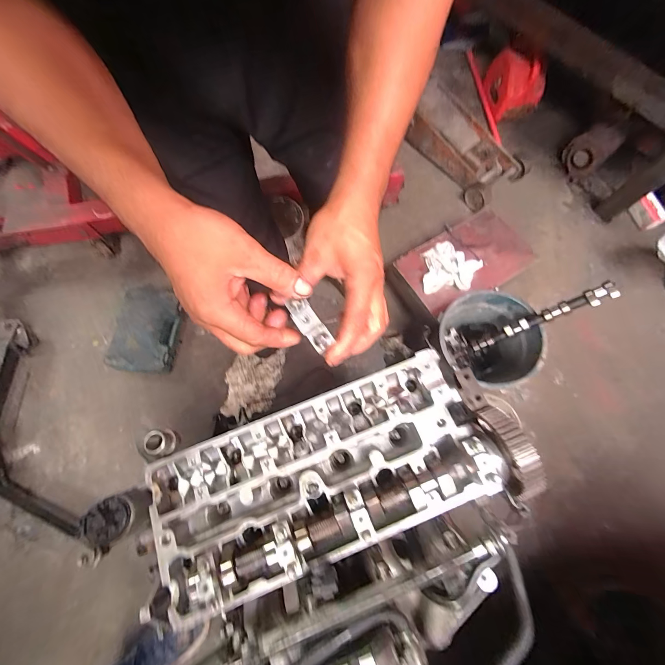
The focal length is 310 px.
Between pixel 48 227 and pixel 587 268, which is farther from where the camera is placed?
pixel 587 268

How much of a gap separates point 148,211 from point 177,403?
90.2cm

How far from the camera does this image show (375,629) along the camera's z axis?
0.35 meters

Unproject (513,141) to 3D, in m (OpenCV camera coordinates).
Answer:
(0.736, -0.776, 1.279)

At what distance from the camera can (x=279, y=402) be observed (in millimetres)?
985

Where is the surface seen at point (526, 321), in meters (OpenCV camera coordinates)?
(0.501, -0.026, 0.805)

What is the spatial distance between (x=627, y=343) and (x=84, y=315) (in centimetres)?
184.5

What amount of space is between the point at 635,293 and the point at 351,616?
52.51 inches

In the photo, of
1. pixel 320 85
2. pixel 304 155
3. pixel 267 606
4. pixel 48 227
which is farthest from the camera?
pixel 48 227

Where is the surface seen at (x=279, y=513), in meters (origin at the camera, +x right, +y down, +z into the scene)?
(-0.068, 0.234, 0.398)

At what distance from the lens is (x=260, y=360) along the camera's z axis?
102.3 centimetres

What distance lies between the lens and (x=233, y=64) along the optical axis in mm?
415

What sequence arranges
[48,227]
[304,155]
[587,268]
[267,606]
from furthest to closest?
[587,268] > [48,227] > [304,155] > [267,606]

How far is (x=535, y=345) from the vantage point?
0.82 meters

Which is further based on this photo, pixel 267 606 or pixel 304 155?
pixel 304 155

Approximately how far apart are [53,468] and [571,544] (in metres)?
1.52

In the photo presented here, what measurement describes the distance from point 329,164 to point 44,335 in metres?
1.11

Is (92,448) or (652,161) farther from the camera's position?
(652,161)

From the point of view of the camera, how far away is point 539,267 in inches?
44.28

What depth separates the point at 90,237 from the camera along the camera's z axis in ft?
3.39

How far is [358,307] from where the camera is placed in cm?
26.9

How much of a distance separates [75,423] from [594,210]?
1.99 metres

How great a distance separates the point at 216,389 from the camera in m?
1.00
